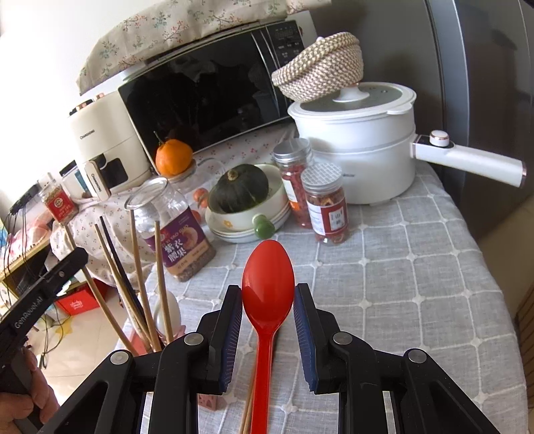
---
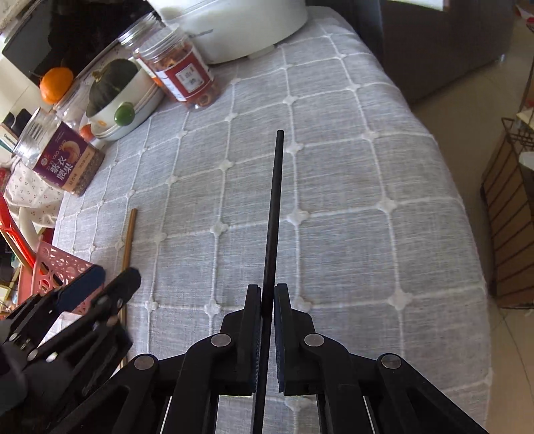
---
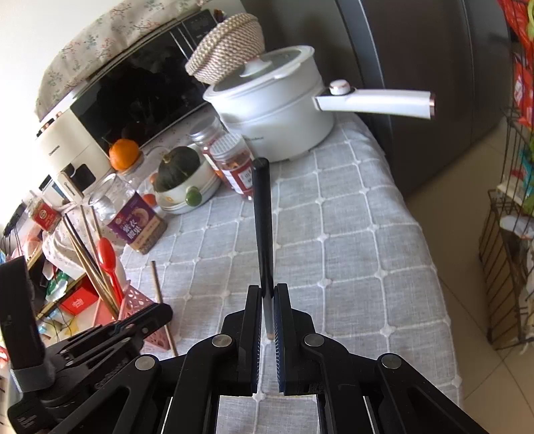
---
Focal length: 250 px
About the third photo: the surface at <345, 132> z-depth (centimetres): 47
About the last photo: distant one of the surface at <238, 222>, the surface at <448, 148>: surface at <448, 148>
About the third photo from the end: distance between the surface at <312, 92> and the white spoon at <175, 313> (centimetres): 37
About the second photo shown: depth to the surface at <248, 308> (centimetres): 8
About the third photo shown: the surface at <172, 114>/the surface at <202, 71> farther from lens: surface at <172, 114>
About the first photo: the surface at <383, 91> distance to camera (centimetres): 38
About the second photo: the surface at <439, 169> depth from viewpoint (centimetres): 17
